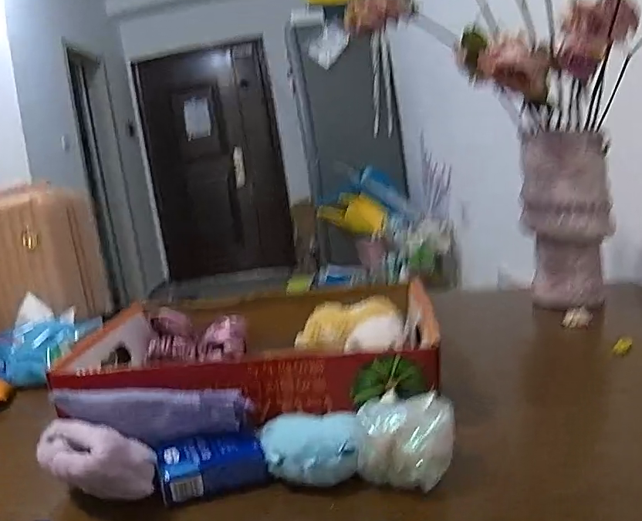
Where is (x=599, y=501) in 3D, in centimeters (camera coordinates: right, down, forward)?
(18.1, 13.6, 30.7)

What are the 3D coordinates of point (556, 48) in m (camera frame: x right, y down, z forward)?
(0.280, -0.259, 0.605)

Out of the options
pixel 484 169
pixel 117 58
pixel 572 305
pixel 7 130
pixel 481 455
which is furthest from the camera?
pixel 117 58

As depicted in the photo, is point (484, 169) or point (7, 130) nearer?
point (484, 169)

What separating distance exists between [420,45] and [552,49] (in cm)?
181.8

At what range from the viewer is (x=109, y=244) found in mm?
3838

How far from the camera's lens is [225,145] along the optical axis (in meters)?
4.811

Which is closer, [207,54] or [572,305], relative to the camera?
[572,305]

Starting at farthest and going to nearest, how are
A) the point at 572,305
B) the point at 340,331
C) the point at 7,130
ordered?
the point at 7,130 → the point at 572,305 → the point at 340,331

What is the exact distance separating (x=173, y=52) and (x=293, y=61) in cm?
202.7

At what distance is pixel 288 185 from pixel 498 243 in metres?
3.307

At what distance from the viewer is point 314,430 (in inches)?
14.26

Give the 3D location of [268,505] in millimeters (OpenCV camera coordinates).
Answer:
(-31, 153, 338)

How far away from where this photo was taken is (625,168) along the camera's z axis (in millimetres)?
878

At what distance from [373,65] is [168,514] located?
3.057 metres

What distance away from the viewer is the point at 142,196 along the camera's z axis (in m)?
4.606

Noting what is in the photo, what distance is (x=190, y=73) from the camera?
15.409 feet

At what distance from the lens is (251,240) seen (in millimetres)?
4926

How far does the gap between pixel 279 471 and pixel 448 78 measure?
1910mm

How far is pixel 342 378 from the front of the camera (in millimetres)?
415

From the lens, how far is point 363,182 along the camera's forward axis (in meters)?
2.825

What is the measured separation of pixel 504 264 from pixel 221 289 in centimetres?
322.7

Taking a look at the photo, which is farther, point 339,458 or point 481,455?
point 481,455
